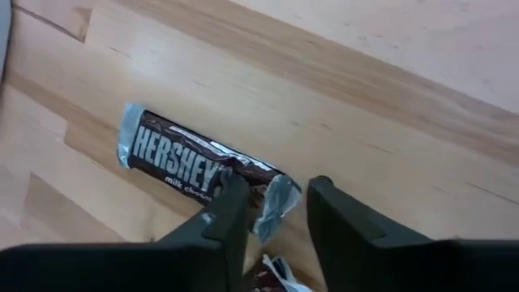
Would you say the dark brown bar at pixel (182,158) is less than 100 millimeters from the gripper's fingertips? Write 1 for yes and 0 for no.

1

